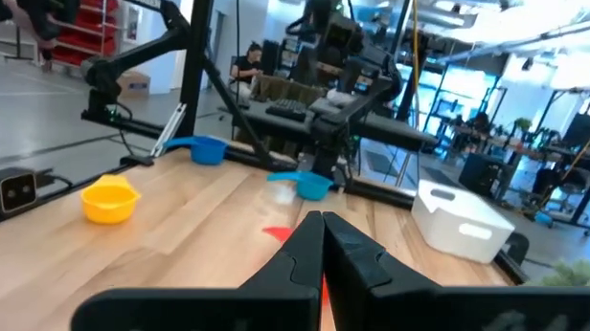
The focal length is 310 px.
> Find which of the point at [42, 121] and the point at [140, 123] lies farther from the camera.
The point at [42, 121]
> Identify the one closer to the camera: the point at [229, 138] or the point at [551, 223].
The point at [229, 138]
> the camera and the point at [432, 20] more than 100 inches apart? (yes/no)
Yes
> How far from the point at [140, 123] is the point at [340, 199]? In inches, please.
22.4 inches
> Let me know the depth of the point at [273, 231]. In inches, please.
16.7 inches
